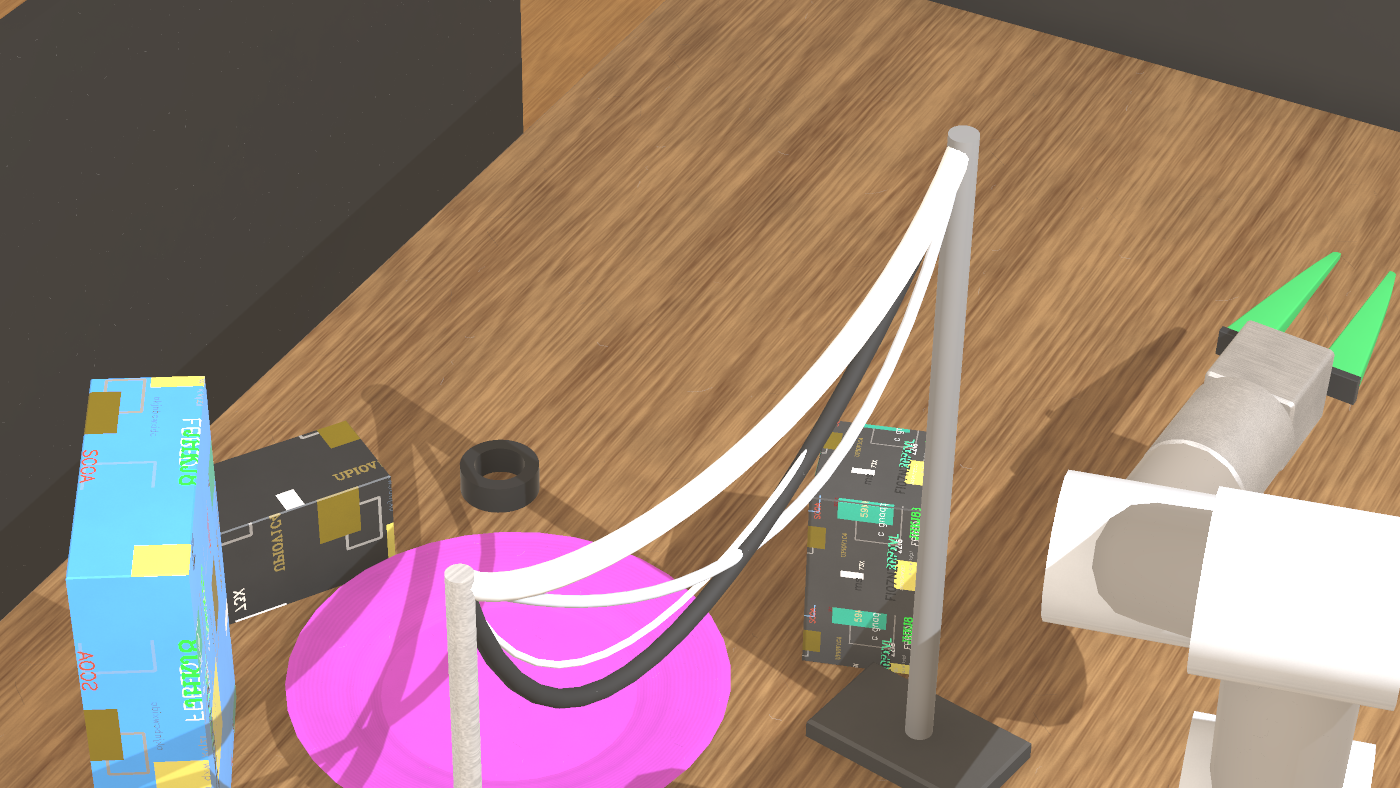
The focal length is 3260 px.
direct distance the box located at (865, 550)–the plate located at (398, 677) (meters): 0.29
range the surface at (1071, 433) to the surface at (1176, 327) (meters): 0.14
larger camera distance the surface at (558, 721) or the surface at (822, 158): surface at (822, 158)
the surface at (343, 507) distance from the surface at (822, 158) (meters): 0.57
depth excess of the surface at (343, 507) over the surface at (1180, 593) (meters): 0.41
